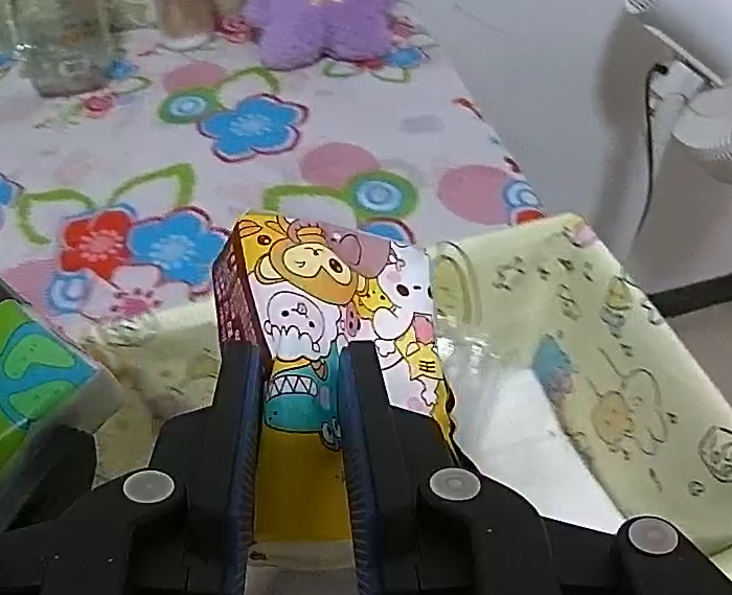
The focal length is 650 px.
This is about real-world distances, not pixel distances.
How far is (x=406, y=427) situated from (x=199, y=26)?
566 millimetres

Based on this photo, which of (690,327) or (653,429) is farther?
(690,327)

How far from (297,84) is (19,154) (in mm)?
239

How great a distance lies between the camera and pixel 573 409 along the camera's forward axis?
0.850ft

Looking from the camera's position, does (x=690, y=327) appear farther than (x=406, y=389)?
Yes

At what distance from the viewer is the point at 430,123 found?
470 mm

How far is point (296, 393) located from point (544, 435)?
0.572 feet

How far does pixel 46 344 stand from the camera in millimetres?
114

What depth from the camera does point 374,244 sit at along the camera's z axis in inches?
5.84

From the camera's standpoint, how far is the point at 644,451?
0.220 m

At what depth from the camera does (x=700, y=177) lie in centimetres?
98.9

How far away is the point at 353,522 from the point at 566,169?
878 millimetres

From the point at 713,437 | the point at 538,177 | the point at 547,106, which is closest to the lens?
the point at 713,437

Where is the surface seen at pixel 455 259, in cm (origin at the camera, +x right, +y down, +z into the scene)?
(3.3, -1.3, 23.5)

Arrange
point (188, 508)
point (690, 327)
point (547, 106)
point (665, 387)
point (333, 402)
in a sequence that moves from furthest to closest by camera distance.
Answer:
point (690, 327)
point (547, 106)
point (665, 387)
point (333, 402)
point (188, 508)

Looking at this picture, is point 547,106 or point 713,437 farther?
point 547,106

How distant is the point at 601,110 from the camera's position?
827 millimetres

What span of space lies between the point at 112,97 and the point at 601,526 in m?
0.492

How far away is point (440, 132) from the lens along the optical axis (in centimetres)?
46.2

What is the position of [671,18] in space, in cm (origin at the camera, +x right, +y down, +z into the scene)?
(32.1, -26.9, 56.0)

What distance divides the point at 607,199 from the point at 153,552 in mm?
980

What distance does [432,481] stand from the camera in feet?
0.272

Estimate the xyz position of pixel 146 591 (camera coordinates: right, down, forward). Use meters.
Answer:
(-0.025, 0.036, 0.068)
